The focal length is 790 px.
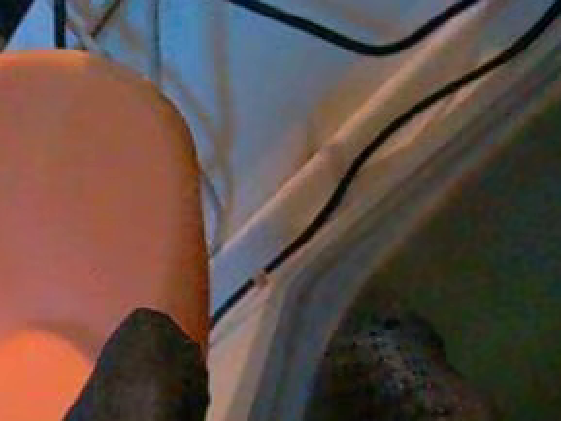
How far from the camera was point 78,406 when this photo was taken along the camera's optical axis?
0.251 ft

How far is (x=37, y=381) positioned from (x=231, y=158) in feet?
1.151

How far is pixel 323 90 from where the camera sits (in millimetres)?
511

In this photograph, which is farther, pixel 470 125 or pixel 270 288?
pixel 270 288

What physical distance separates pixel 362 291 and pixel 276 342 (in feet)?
0.202

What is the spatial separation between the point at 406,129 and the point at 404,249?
10.7cm

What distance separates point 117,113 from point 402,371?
0.094 metres

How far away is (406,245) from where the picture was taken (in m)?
0.416

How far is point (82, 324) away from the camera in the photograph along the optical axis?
19.6cm

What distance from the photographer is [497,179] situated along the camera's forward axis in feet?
1.329

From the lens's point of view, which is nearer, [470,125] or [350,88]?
[470,125]

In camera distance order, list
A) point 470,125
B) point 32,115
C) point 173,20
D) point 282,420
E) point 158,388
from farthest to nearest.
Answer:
1. point 173,20
2. point 470,125
3. point 282,420
4. point 32,115
5. point 158,388

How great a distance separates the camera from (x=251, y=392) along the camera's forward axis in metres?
0.424

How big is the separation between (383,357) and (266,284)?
0.448 meters

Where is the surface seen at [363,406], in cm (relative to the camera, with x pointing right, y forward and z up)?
(0.9, 8.4, -2.1)

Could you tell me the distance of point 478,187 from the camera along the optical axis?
0.408 meters

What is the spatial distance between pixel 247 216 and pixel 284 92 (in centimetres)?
9.6

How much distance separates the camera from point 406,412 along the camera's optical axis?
7.6cm

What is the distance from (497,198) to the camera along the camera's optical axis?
16.02 inches

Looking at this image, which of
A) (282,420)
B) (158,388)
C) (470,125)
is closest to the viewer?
(158,388)

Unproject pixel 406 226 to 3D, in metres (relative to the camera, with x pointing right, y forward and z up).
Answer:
(0.066, 0.420, -0.009)

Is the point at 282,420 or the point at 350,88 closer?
the point at 282,420

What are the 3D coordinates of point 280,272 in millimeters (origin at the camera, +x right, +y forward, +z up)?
(-1, 530, -43)
